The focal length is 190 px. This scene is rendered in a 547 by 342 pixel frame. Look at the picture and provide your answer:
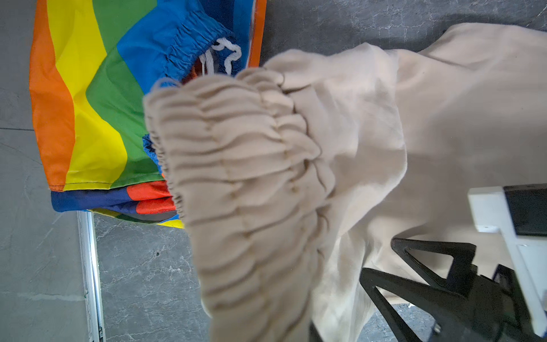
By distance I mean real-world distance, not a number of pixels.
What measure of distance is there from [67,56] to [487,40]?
471 mm

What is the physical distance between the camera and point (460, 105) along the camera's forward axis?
0.236m

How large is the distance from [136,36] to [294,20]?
0.188m

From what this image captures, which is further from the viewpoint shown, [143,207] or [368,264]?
[368,264]

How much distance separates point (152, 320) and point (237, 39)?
16.07 inches

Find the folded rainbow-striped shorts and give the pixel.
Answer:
(88, 103)

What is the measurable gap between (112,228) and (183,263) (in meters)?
0.124

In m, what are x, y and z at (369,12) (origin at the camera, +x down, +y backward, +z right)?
(-0.179, -0.243, 0.123)

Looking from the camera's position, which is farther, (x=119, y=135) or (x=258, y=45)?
(x=119, y=135)

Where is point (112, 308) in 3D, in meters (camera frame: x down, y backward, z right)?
(0.224, -0.315, -0.265)

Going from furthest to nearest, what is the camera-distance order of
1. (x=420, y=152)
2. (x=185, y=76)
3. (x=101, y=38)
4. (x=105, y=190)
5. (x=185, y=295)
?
(x=185, y=295) → (x=420, y=152) → (x=105, y=190) → (x=101, y=38) → (x=185, y=76)

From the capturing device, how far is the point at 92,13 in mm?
176

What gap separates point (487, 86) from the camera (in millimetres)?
231

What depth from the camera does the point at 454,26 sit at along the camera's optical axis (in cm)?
23.0

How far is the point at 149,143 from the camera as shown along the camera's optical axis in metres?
0.175

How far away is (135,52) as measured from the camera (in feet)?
0.511

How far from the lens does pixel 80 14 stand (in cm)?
17.9

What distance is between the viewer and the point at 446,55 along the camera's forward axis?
0.226m
